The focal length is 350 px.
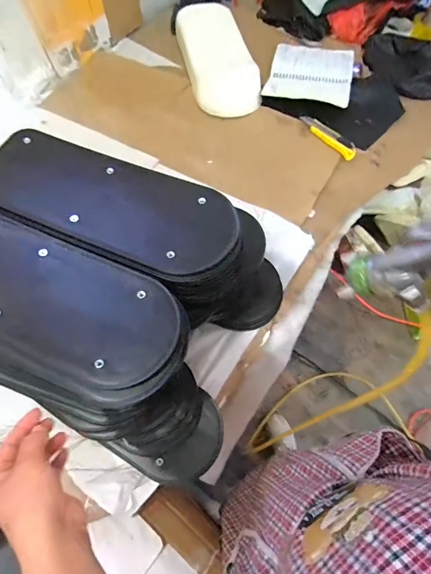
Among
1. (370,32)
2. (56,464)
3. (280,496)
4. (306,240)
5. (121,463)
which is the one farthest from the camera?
(370,32)

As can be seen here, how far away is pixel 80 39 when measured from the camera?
2.955ft

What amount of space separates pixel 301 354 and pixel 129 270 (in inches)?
39.43

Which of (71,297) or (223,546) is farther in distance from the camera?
(223,546)

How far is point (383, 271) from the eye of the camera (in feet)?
0.754

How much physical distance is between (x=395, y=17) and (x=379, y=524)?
122.3 centimetres

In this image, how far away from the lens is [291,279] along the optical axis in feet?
2.203

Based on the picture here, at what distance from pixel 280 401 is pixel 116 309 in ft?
3.115

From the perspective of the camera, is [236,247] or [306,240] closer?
[236,247]

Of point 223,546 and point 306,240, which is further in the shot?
point 306,240

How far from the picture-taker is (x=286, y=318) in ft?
2.269

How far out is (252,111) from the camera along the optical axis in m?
0.819

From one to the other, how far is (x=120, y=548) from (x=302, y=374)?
90.3cm

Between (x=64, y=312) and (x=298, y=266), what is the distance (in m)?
0.428

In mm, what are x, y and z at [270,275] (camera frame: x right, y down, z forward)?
(99, -20, 637)

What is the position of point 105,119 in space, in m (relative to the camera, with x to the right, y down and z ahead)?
(-0.269, -0.408, 0.861)

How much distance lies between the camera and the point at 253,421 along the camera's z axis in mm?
1200

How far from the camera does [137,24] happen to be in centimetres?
103.2

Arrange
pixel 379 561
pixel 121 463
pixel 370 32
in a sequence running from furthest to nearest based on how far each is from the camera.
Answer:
pixel 370 32, pixel 121 463, pixel 379 561

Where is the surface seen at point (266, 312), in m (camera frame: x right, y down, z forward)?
(0.091, 0.045, 0.629)

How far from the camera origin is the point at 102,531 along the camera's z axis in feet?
1.881

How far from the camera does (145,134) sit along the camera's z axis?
0.833 meters

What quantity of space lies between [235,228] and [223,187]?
1.158 feet
